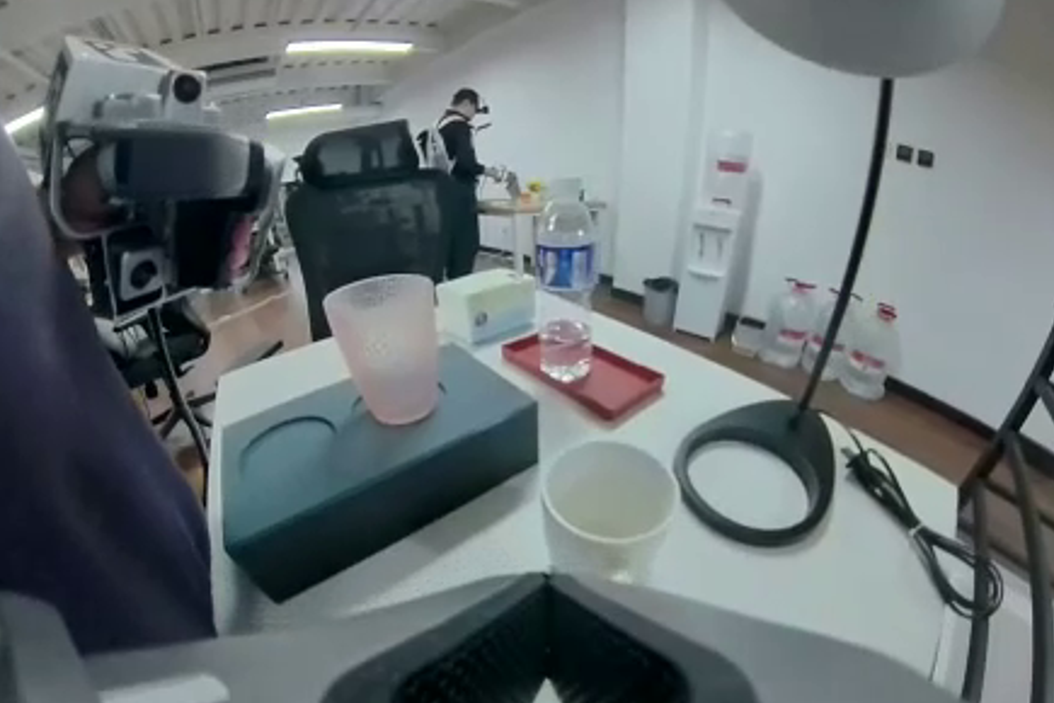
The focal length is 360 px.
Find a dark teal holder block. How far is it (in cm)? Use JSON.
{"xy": [437, 449], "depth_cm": 25.0}
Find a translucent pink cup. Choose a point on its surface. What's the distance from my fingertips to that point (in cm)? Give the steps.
Where the fingertips would meet: pixel (532, 570), depth ≈ 10.7 cm
Translucent pink cup: pixel (386, 350), depth ≈ 23.5 cm
Ahead = object depth - fingertip depth = 23.5 - 10.7 = 12.8 cm
Right of the fingertips ≈ -10.8 cm
Down from the fingertips ≈ -8.6 cm
Straight-line distance = √(ahead² + right² + down²) = √(12.8² + (-10.8)² + (-8.6)²) = 18.8 cm
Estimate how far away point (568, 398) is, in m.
0.422
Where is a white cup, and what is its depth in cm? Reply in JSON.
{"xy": [609, 510], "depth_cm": 25.3}
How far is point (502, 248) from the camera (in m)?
3.888
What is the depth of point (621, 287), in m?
2.942
